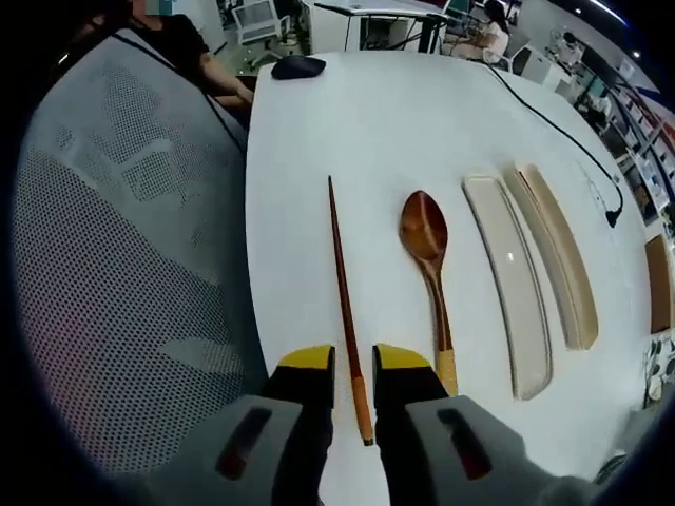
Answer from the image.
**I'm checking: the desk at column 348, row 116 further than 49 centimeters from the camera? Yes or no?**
no

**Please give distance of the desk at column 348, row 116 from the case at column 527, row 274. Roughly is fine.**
~27 centimeters

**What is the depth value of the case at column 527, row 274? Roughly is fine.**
That's 17 centimeters.

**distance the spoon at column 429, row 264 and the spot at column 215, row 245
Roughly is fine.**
Around 20 centimeters.

